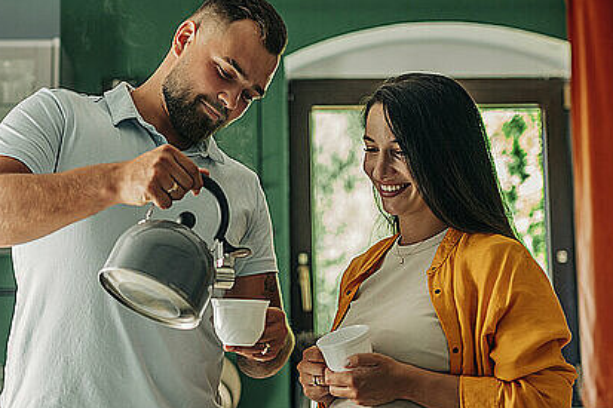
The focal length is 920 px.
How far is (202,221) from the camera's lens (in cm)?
167

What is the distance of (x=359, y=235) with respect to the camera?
144 inches

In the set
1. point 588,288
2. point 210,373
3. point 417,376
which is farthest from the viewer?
point 588,288

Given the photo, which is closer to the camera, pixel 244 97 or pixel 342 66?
pixel 244 97

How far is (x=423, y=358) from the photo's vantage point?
1.48 m

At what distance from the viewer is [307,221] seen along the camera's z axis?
11.8ft

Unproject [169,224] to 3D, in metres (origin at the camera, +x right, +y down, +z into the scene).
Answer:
(-0.18, 0.03, 1.20)

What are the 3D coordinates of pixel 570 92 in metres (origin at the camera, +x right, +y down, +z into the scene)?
(0.99, -0.42, 3.50)

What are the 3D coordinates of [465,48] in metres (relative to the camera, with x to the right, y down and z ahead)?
(0.64, -0.63, 3.77)

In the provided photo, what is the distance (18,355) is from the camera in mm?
1570

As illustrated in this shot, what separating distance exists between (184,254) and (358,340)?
349 millimetres

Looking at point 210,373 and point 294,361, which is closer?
point 210,373

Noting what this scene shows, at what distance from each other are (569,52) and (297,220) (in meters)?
1.24

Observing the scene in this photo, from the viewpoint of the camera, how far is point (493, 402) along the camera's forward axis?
4.47 ft

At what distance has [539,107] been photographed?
3719mm

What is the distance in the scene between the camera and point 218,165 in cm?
180

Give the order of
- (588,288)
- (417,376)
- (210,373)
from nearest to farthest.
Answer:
(417,376)
(210,373)
(588,288)

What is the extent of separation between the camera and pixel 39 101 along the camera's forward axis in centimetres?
160

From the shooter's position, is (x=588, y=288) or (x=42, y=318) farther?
(x=588, y=288)

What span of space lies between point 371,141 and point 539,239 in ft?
7.18

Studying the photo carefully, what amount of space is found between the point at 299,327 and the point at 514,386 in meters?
2.18

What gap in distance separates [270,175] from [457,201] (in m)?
1.97

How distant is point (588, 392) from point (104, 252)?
2245 millimetres
